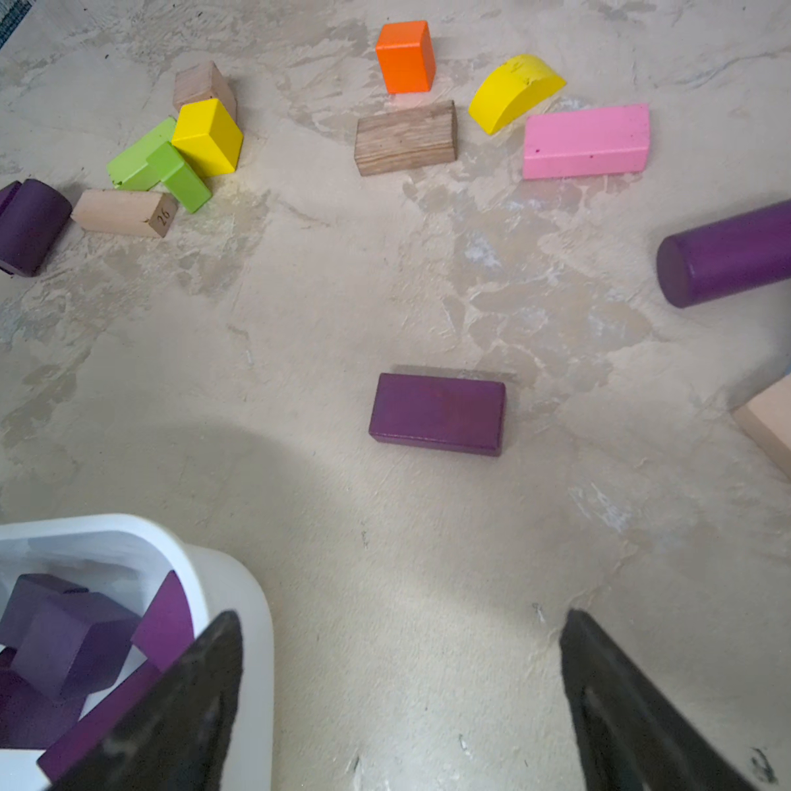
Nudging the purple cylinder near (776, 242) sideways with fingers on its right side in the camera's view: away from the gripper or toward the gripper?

Toward the gripper

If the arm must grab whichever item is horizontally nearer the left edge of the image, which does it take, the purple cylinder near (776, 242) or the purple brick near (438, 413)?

The purple brick

